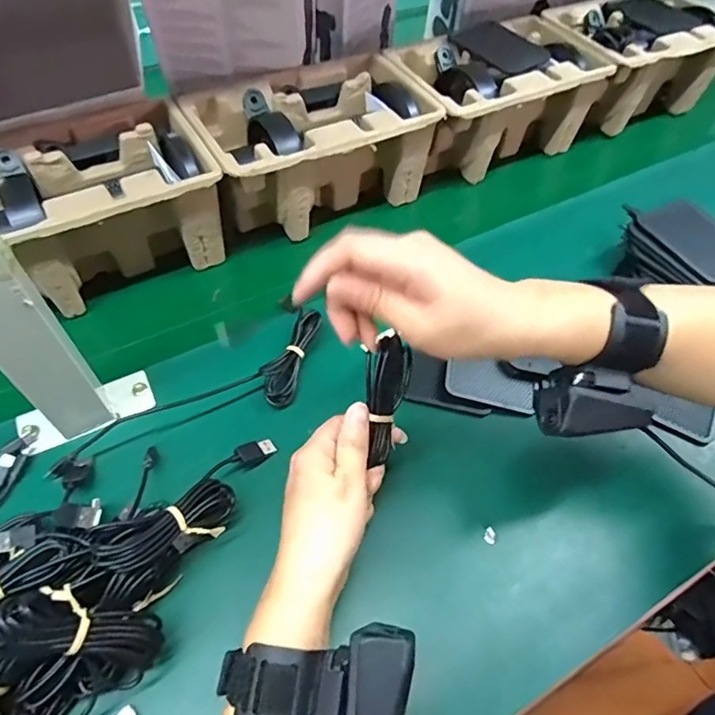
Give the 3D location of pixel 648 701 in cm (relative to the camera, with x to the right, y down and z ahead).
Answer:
(21.1, 25.0, 37.7)

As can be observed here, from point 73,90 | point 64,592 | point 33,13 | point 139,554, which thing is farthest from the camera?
point 73,90

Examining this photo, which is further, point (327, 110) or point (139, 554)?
point (327, 110)

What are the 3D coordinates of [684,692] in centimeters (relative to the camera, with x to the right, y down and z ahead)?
(23.7, 24.3, 37.5)

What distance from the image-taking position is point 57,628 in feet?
0.853

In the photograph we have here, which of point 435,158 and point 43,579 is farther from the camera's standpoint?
point 435,158

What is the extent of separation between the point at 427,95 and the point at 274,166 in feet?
0.623

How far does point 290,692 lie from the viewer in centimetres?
24.7

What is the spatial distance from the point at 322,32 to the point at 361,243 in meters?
0.498

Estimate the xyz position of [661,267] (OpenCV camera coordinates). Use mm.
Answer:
(282, -83, 481)

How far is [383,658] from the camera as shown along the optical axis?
0.849 ft

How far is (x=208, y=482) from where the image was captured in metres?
0.355

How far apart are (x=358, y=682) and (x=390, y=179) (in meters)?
0.476

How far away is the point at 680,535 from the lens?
1.282 ft

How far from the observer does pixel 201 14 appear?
0.510 m

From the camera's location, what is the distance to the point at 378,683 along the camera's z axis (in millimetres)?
256

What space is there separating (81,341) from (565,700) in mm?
528

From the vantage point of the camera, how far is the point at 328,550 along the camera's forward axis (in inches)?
10.83

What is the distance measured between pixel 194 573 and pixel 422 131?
0.442 meters

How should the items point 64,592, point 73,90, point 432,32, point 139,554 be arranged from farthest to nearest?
point 432,32 → point 73,90 → point 139,554 → point 64,592

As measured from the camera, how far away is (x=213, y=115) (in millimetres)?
516

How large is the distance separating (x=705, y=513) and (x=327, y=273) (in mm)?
340

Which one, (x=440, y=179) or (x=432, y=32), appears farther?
(x=432, y=32)
